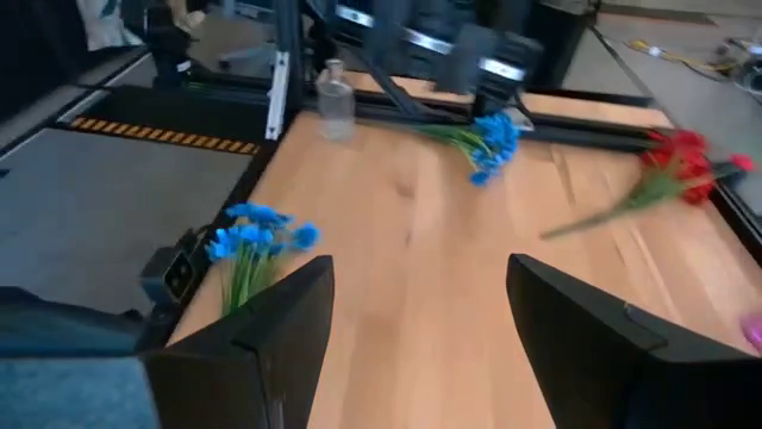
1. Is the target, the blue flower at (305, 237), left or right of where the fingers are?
left
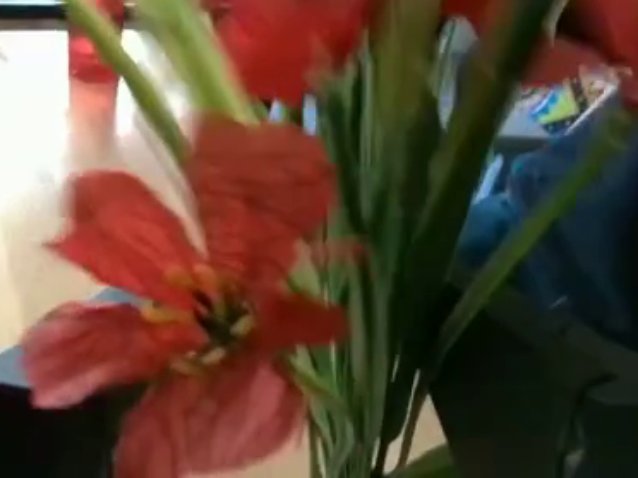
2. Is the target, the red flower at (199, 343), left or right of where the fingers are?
left
